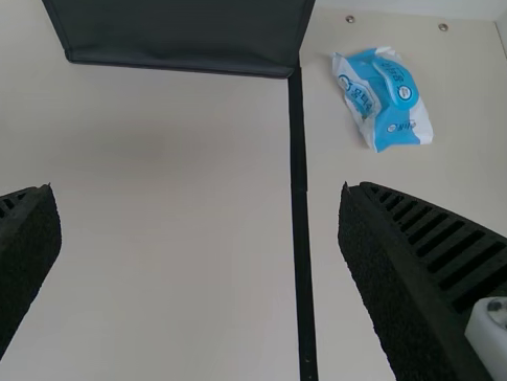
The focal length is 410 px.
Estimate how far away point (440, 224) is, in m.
0.088
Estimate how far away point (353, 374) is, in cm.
39.3
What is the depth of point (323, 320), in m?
0.412
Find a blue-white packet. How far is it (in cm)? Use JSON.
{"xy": [383, 97], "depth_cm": 46.5}
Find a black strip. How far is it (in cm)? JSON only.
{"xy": [301, 222], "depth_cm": 45.5}
